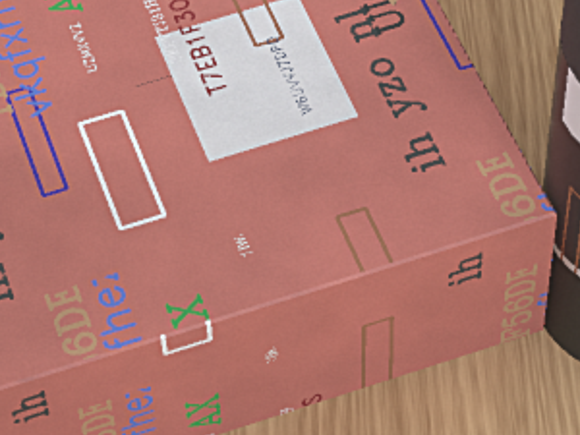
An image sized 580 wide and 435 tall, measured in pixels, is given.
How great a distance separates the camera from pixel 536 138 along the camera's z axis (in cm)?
67.4

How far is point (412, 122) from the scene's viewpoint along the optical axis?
0.604 m

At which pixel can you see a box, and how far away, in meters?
(163,105), 0.610 meters

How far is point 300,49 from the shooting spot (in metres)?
0.620

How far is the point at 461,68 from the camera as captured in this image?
0.615m

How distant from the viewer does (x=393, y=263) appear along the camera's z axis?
576 mm
